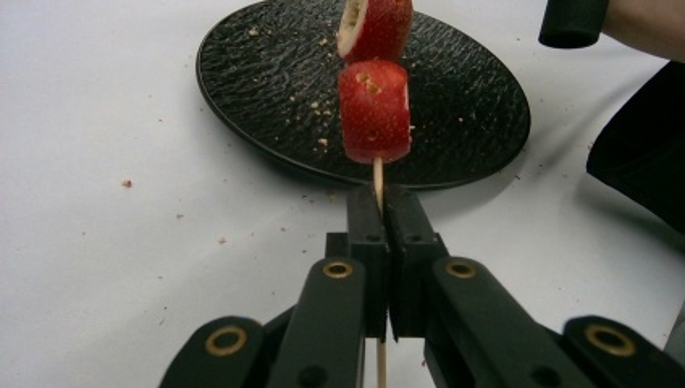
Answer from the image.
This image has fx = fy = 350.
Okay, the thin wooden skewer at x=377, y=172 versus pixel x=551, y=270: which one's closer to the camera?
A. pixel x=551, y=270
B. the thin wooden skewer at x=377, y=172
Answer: B
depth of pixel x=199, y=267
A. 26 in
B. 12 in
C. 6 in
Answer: C
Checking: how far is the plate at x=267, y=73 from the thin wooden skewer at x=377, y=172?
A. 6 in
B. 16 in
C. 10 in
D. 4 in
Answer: A
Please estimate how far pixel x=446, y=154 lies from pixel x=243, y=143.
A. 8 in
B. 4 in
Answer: B
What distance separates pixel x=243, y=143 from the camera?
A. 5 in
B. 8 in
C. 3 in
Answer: B
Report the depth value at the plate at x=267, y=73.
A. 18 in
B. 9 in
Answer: B
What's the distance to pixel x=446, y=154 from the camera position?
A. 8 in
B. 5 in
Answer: A
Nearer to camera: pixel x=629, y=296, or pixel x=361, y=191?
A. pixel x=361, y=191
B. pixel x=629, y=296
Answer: A
